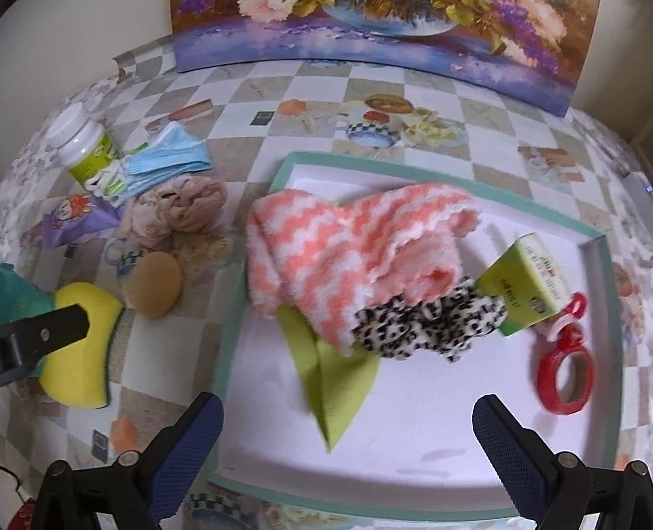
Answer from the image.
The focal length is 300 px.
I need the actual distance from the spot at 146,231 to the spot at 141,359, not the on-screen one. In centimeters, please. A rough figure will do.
A string stretched from the spot at 146,231 to the spot at 141,359 would measure 10 centimetres.
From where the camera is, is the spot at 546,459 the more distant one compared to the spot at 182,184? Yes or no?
No
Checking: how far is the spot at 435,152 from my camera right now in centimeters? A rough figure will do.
Looking through the camera, the spot at 435,152 is about 26 centimetres away.
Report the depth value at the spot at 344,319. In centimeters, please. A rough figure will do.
The range from the camera to the spot at 344,319 is 14 centimetres.
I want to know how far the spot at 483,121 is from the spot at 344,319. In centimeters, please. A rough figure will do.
The distance of the spot at 483,121 from the spot at 344,319 is about 30 centimetres.
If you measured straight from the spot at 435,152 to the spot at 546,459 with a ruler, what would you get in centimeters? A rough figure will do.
A straight line from the spot at 435,152 to the spot at 546,459 would be 27 centimetres long.
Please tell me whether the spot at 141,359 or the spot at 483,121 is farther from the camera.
From the camera's viewpoint, the farther of the spot at 141,359 and the spot at 483,121 is the spot at 483,121.
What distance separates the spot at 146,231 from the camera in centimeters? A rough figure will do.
The distance from the camera to the spot at 146,231 comes out to 21 centimetres.
